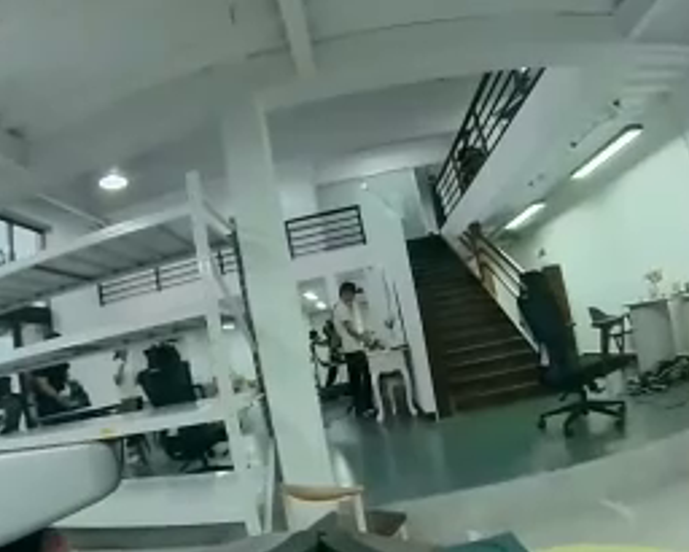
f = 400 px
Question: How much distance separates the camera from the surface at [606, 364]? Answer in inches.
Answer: 91.9in

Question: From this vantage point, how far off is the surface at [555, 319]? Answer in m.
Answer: 2.444m

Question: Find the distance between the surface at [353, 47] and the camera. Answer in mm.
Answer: 2099mm

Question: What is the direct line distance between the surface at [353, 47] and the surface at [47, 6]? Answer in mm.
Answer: 1507mm

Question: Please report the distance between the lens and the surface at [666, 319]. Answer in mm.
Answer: 3112mm

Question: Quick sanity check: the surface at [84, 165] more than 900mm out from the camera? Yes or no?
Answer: yes

